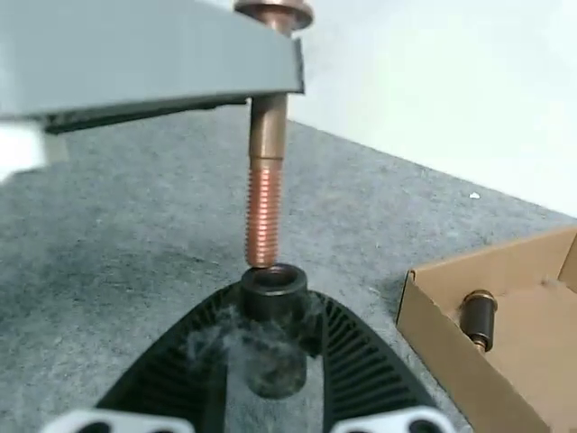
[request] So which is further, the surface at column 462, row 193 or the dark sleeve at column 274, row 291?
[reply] the surface at column 462, row 193
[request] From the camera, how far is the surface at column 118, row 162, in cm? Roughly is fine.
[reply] 47 cm
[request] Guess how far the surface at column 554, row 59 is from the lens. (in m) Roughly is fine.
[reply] 0.38 m
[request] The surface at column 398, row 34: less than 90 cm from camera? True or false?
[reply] true
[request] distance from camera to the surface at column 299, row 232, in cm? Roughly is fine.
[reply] 37 cm
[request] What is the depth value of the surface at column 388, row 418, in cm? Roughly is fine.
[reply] 8 cm
